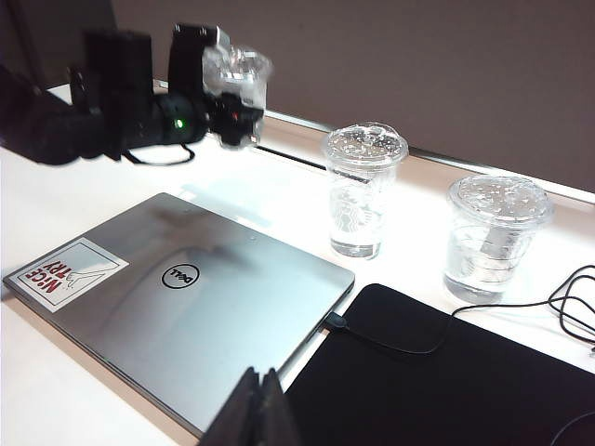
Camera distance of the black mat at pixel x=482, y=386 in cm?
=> Looks like 37.6cm.
